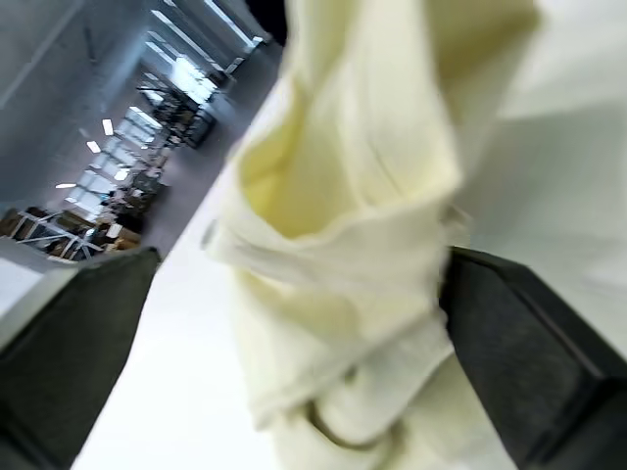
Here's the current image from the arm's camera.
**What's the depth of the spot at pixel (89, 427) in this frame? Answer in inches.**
approximately 2.7 inches

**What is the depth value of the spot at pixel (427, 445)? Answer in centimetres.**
approximately 10.1 centimetres

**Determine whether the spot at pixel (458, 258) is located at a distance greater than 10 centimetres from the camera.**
no

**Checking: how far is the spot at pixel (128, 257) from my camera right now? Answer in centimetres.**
approximately 8.3 centimetres

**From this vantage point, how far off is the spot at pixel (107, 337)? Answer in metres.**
approximately 0.070 metres

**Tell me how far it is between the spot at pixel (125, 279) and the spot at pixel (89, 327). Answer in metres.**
approximately 0.017 metres

